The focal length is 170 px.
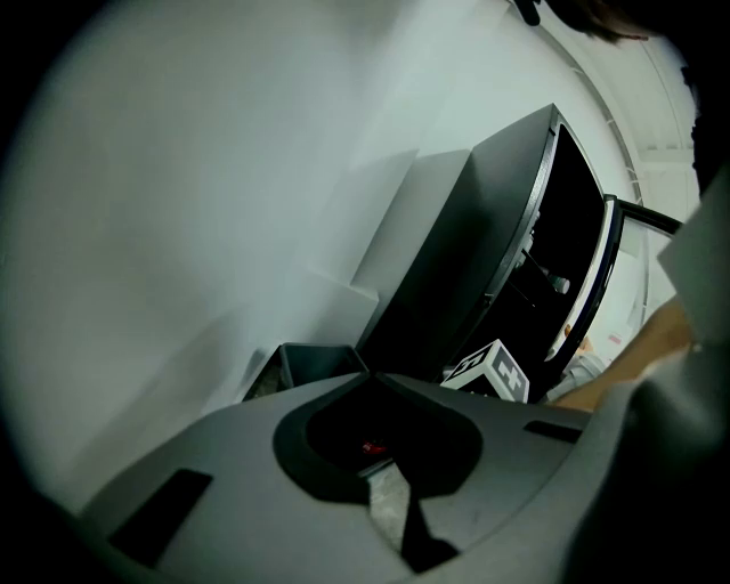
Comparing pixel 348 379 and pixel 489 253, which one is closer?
pixel 348 379

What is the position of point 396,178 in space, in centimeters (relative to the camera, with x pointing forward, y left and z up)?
(44.3, -8.3, 31.9)

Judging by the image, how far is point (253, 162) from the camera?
12.3 centimetres

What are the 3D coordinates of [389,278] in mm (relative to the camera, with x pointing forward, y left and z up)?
(610, -79, 37)

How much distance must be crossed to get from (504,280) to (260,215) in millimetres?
378

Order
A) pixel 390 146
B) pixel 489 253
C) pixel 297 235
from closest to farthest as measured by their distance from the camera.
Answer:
pixel 489 253 → pixel 297 235 → pixel 390 146

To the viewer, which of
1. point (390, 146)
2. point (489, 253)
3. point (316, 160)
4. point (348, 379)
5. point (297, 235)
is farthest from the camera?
point (390, 146)

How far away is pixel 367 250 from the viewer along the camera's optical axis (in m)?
0.574

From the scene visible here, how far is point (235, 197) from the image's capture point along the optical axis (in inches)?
4.99

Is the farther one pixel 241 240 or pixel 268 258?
pixel 268 258

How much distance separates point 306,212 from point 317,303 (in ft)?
0.908

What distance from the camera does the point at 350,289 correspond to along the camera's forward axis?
1.665 feet

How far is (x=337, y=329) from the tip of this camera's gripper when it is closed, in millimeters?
452

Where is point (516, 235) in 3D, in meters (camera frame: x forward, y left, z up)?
(0.229, -0.248, 0.090)

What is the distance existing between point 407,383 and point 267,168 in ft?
0.754

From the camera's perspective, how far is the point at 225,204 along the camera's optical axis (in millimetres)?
118

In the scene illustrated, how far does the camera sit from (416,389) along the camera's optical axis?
0.077 metres

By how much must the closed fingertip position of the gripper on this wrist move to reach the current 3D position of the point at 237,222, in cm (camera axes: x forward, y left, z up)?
(3.9, 14.3, 12.3)

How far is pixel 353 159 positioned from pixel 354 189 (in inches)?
3.56

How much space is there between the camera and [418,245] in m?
0.581

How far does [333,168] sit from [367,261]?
31.6cm

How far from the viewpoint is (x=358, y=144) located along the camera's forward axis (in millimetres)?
397

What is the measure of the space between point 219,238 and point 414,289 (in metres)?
0.472

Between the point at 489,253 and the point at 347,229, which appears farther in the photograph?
the point at 347,229

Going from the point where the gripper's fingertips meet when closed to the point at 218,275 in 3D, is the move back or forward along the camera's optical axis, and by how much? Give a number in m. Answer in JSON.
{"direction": "forward", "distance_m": 0.041}

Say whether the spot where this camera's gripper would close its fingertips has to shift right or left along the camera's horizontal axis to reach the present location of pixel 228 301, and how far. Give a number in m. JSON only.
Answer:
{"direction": "left", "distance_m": 0.190}

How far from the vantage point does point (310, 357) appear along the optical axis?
364 millimetres
